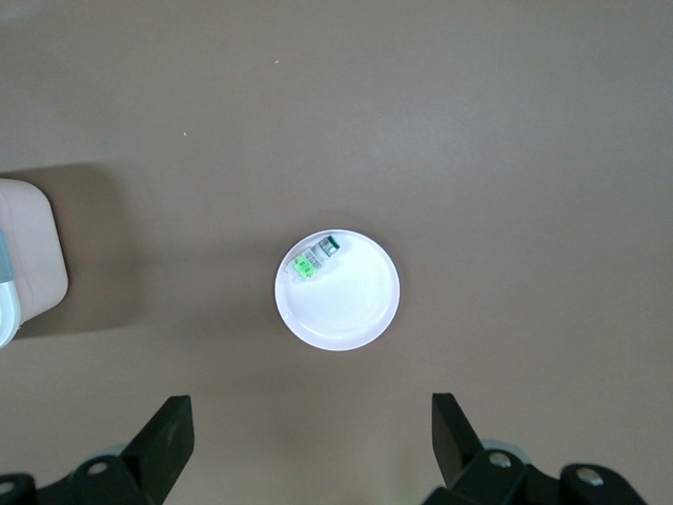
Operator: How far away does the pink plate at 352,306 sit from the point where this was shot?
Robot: approximately 24.4 in
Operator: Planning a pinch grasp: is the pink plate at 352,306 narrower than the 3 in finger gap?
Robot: nope
